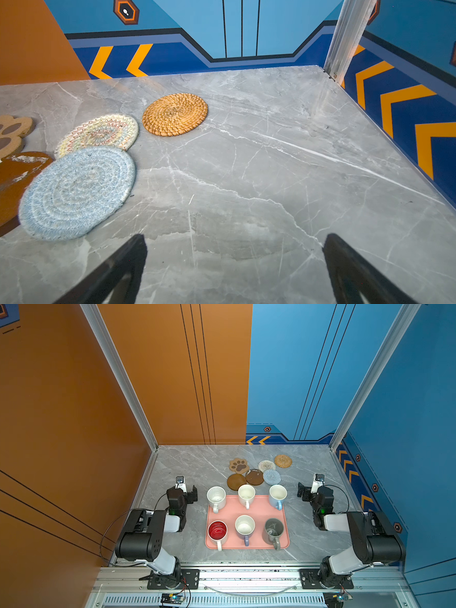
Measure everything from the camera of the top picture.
Compute the depth of the blue-grey round @ (73, 191) in camera coordinates.
A: 19.7 cm
B: 10.6 cm
C: 36.6 cm
A
If you want to line up with the blue-grey round @ (73, 191), is it a left or a right move?
A: left
B: right
A
